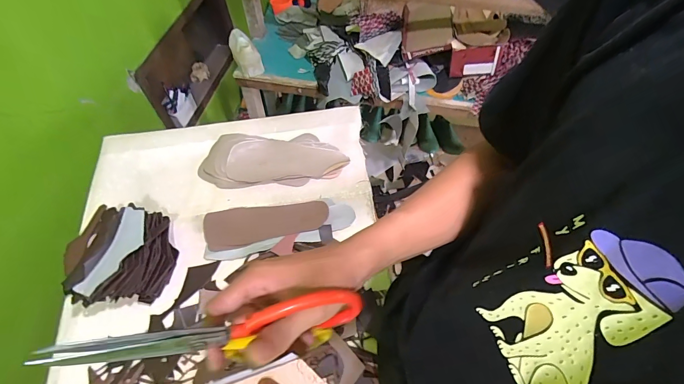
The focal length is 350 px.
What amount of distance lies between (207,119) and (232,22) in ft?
1.57

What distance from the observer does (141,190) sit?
29.84 inches

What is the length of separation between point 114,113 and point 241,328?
106.0 centimetres

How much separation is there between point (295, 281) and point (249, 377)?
0.243 ft

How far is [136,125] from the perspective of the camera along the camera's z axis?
113.6cm

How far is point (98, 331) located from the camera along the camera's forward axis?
0.61 meters

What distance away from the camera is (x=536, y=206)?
0.25 metres

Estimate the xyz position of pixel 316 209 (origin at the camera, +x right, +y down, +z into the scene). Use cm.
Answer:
(-5.3, 3.6, 73.4)

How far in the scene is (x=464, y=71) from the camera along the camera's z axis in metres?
1.03

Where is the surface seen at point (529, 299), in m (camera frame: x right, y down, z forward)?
(0.128, 0.073, 0.242)

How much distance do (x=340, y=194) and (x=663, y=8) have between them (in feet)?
1.98

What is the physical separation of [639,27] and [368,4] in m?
1.09

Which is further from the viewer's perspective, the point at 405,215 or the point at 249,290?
the point at 405,215

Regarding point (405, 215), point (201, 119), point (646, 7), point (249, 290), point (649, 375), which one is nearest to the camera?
point (649, 375)

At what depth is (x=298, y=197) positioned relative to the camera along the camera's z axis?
0.76m

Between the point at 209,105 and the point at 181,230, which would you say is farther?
the point at 209,105

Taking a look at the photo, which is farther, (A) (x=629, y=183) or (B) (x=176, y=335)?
(B) (x=176, y=335)

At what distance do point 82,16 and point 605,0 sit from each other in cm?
150.8

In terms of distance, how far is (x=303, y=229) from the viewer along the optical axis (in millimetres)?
709

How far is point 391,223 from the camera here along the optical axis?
0.34 m

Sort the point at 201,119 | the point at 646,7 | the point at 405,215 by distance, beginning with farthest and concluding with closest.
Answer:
the point at 201,119 → the point at 405,215 → the point at 646,7

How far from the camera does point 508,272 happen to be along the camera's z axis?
26.1 cm

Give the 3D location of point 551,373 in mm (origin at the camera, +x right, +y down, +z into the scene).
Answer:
(138, 120, 233)
